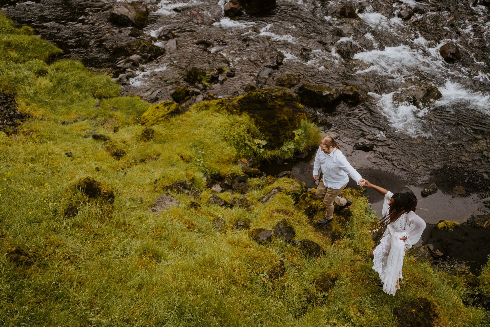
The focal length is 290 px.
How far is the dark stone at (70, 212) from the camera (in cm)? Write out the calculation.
Endpoints: (64, 212), (78, 212)
Actual size: about 29.2 cm
Size in the image = 78 - 64 = 14 px
Depth = focal length * actual size / size in the image = 290 * 29.2 / 14 = 604.9 cm
